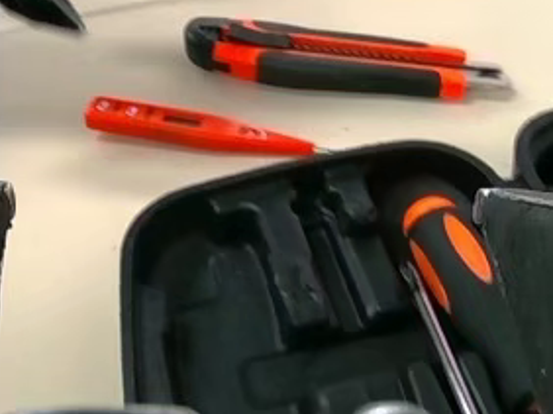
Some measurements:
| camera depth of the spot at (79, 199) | 31.0 cm |
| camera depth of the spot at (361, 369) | 25.1 cm |
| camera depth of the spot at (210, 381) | 25.1 cm |
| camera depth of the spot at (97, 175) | 32.0 cm |
